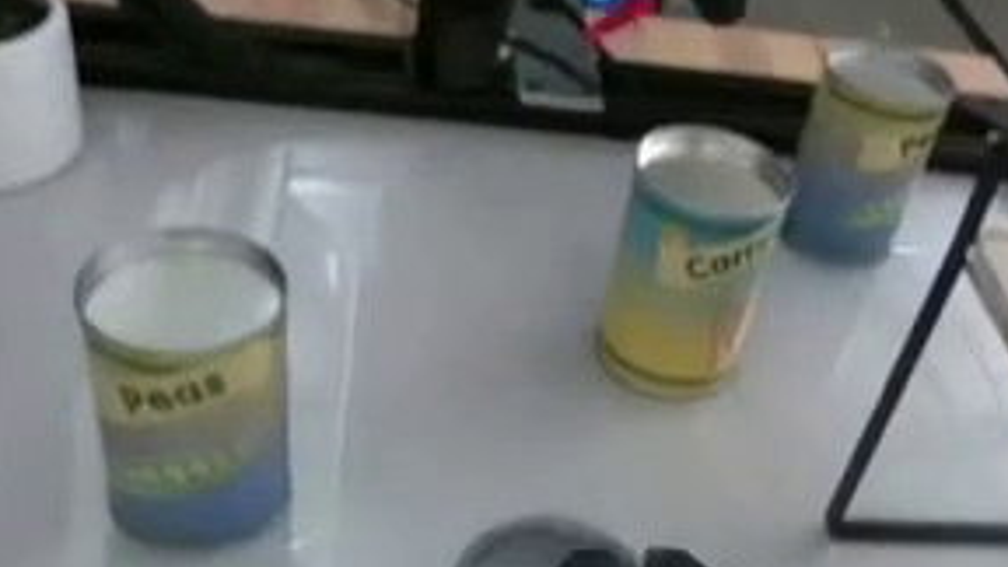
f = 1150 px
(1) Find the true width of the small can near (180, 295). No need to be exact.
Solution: approximately 60 mm
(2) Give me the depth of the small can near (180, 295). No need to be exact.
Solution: approximately 366 mm
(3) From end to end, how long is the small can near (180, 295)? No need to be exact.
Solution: approximately 109 mm
